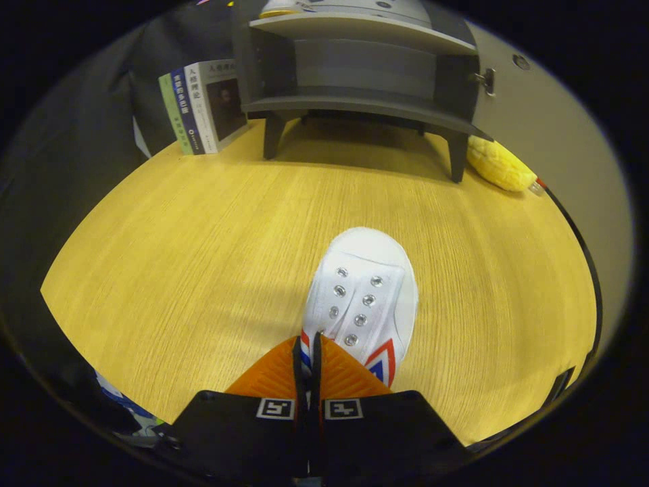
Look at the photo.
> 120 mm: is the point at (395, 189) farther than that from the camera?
Yep
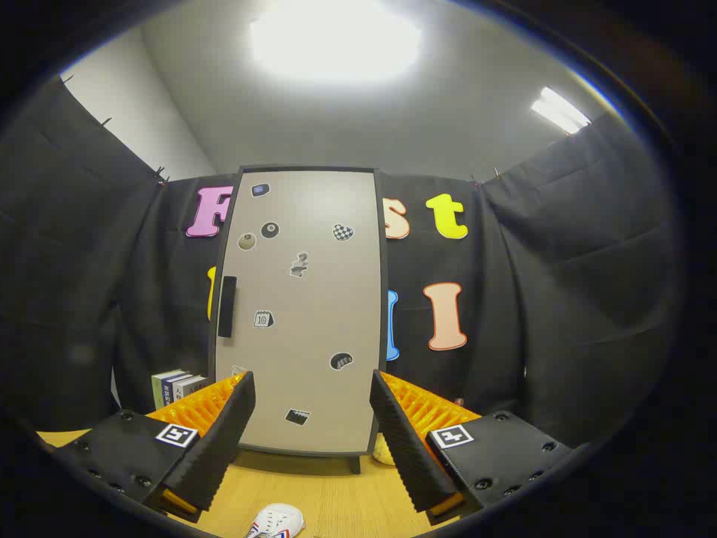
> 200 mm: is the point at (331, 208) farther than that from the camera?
Yep
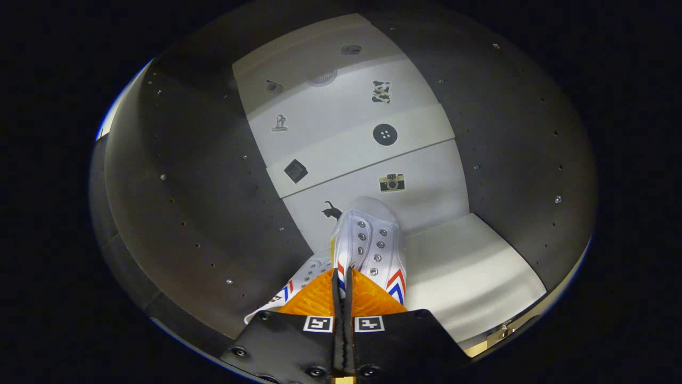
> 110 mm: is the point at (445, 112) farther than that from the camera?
Yep
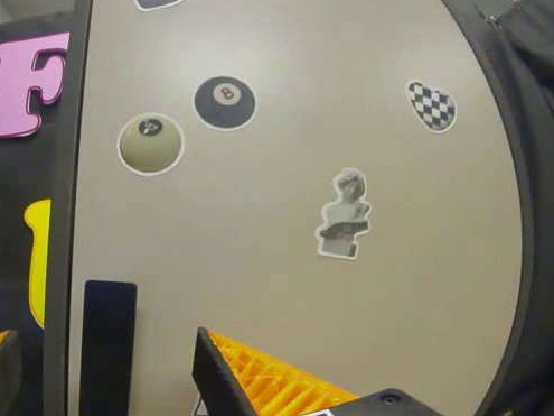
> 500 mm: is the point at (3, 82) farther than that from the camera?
Yep
